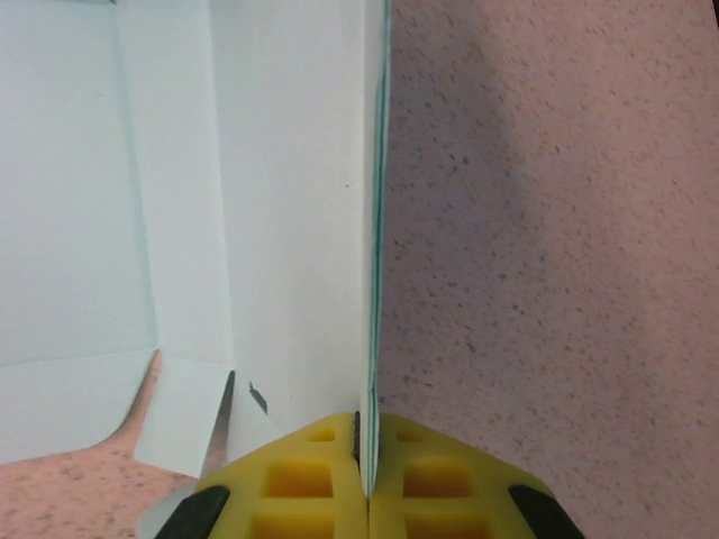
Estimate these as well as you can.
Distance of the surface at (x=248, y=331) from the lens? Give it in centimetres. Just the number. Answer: 16.9
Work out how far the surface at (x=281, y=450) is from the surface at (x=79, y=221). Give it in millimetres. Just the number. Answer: 156
